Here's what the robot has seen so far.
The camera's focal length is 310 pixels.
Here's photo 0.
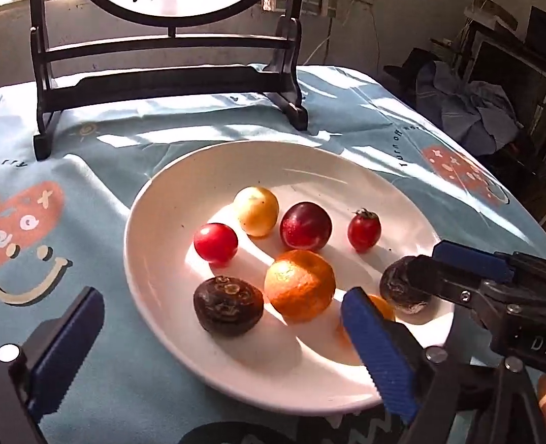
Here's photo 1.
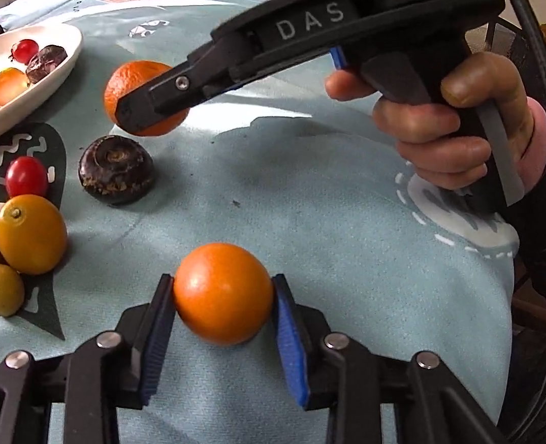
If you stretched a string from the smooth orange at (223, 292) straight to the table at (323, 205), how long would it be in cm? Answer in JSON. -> {"result_cm": 9.4}
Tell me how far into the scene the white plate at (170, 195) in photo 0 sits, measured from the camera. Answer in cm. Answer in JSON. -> {"result_cm": 24.1}
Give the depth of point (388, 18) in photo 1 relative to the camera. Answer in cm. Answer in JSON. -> {"result_cm": 7.2}
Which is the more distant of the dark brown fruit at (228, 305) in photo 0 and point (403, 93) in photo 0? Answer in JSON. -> {"result": "point (403, 93) in photo 0"}
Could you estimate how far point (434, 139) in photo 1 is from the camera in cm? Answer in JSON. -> {"result_cm": 13.6}
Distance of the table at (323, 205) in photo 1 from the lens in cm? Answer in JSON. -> {"result_cm": 17.2}
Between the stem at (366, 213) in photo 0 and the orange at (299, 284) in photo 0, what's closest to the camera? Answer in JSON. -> {"result": "orange"}
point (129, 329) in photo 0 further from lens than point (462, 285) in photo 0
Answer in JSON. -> {"result": true}
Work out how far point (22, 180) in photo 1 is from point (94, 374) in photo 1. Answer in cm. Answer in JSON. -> {"result_cm": 13.0}
